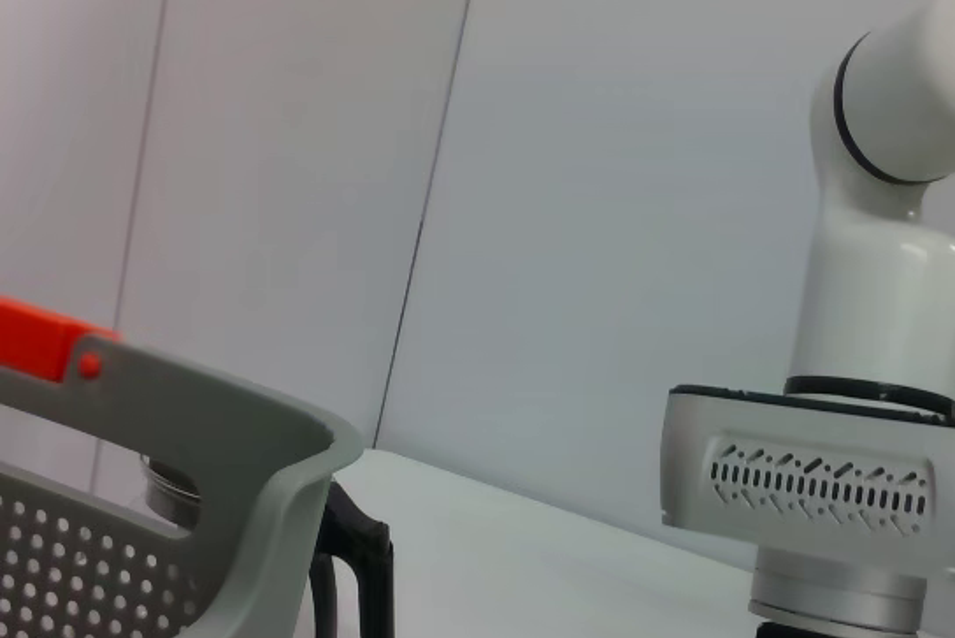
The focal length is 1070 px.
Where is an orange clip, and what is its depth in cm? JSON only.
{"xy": [53, 338], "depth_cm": 39.0}
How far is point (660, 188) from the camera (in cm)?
86.7
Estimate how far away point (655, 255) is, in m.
0.878
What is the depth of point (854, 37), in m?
0.808
